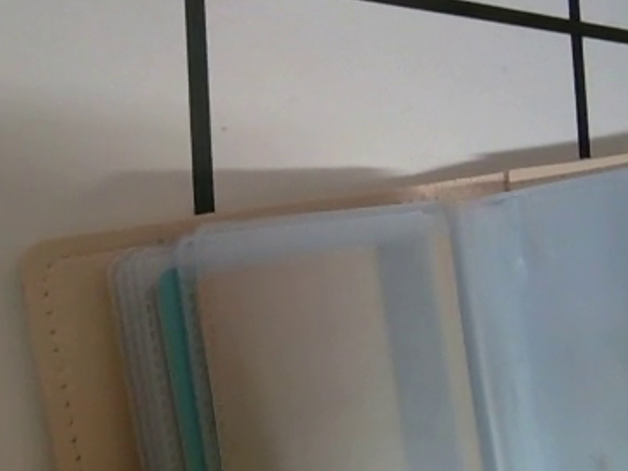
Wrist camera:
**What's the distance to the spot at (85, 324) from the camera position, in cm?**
approx. 11.0 cm

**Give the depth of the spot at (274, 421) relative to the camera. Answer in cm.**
approx. 11.0 cm

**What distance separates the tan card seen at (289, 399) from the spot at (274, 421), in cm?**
approx. 0.4 cm

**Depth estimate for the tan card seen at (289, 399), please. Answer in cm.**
approx. 11.2 cm

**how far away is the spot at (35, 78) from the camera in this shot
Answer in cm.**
approx. 11.2 cm

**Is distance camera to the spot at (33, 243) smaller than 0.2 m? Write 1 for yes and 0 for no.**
1

